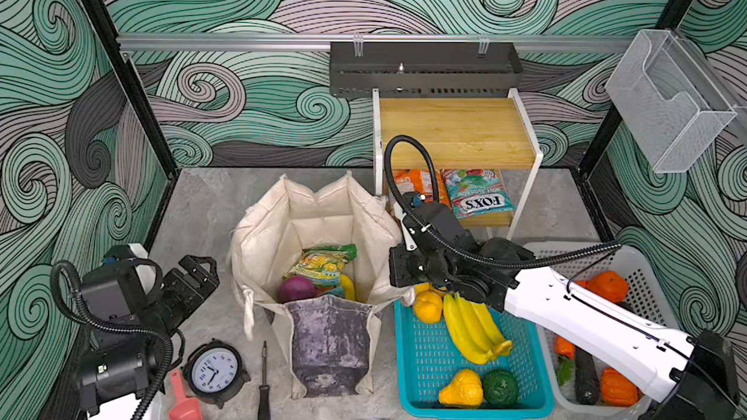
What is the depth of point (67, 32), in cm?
84.0
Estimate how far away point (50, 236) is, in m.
0.80
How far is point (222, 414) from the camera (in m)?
0.83
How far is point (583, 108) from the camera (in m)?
1.13
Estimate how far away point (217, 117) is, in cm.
116.1
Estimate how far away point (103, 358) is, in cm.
47.0
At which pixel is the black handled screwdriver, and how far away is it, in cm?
(264, 394), 83.6 cm
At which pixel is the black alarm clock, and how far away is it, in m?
(213, 371), 0.847 m
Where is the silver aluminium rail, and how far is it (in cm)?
(603, 44), 96.5 cm
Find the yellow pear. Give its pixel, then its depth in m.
(465, 389), 0.793 m
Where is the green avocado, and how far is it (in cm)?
(500, 388), 79.8 cm
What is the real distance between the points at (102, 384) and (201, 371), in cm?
41.6
